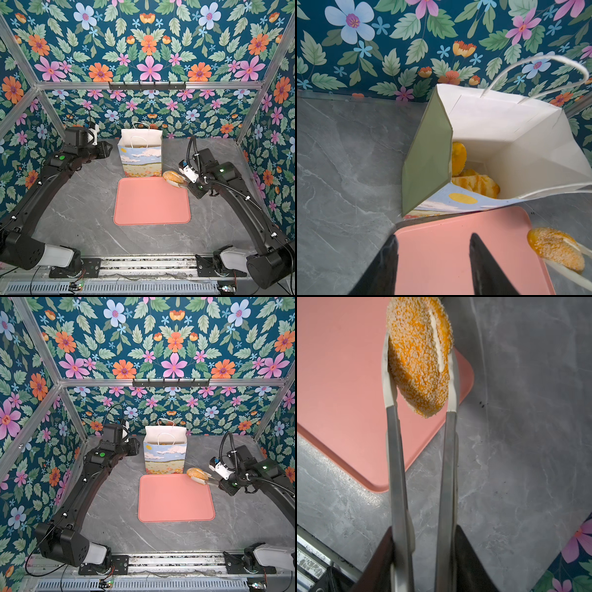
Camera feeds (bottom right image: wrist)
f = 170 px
> In the gripper frame, where vertically is the oval sesame roll seen at <418, 355> compared with the gripper's line of pointing in centimetres?
Estimate: 8.5 centimetres up.
> how far ahead of the gripper tips is the oval sesame roll seen at <418, 355> along its axis
In centimetres, please.
Something like 6.9 centimetres.
